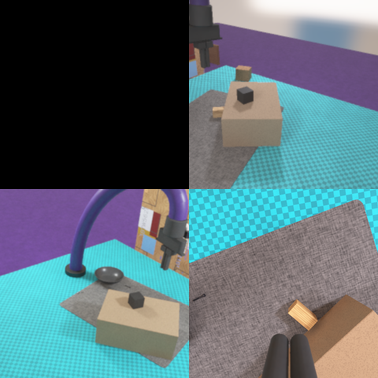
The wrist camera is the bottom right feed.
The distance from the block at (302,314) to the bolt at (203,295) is 0.175 m.
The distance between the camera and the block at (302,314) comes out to 0.259 m.
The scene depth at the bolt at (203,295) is 0.287 m.
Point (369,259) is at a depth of 0.269 m.
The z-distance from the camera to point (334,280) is 0.277 m.
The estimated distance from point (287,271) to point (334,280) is 0.083 m.
